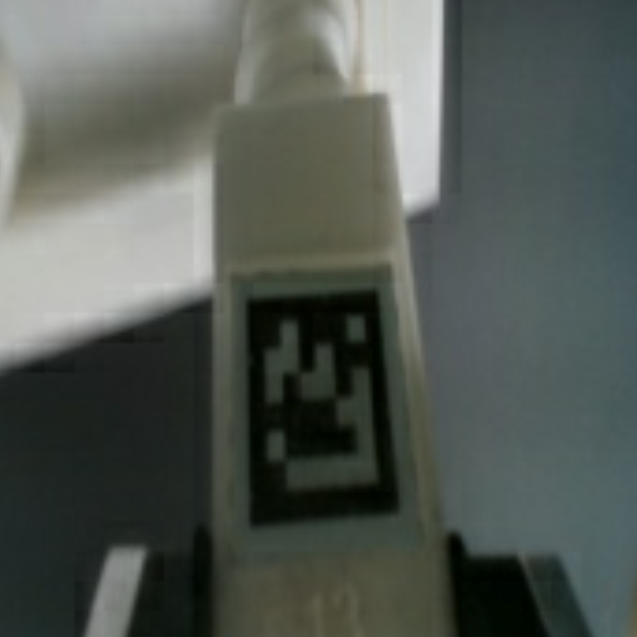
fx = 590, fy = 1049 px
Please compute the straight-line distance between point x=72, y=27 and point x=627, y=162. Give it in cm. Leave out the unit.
23.8

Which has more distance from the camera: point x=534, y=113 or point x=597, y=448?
point x=597, y=448

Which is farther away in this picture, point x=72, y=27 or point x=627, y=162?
point x=627, y=162

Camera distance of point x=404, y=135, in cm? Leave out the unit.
20.9

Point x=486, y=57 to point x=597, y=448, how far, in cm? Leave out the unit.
16.2

